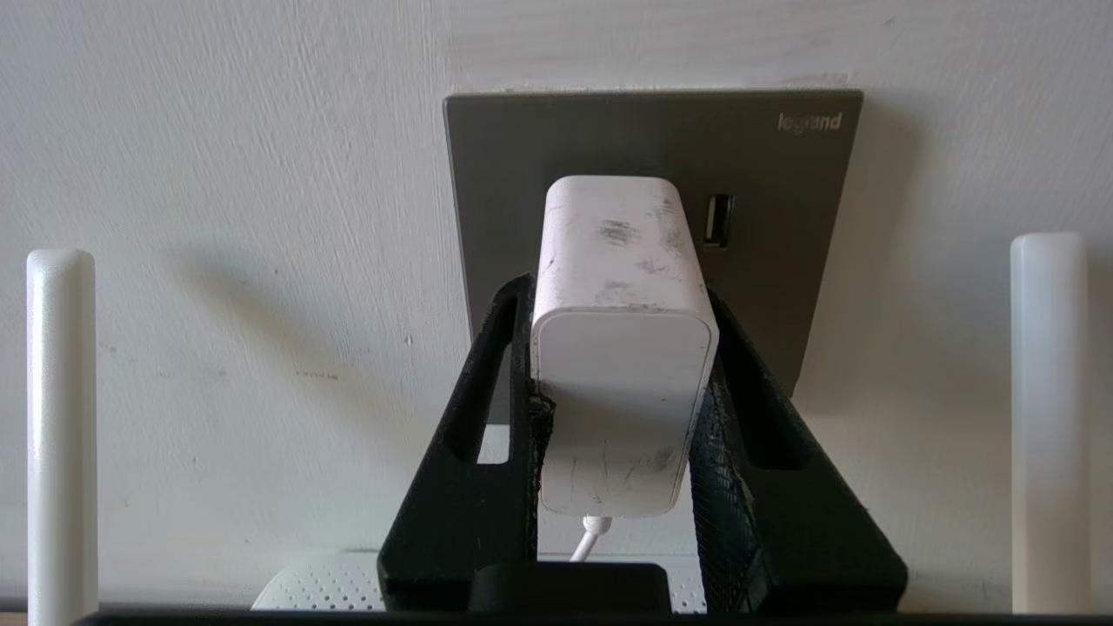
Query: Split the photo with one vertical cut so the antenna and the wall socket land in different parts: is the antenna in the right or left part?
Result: left
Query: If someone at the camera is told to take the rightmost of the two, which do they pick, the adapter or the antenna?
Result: the adapter
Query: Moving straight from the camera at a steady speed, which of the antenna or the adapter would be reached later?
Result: the antenna
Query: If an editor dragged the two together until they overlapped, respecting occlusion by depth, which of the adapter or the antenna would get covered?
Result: the antenna
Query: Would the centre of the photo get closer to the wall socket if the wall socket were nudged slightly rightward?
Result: no
